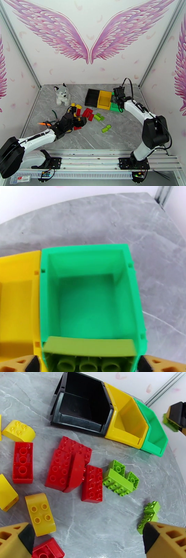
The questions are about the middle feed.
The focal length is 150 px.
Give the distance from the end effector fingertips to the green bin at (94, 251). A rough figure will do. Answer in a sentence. The distance from the fingertips to the green bin at (94, 251) is 14 cm.
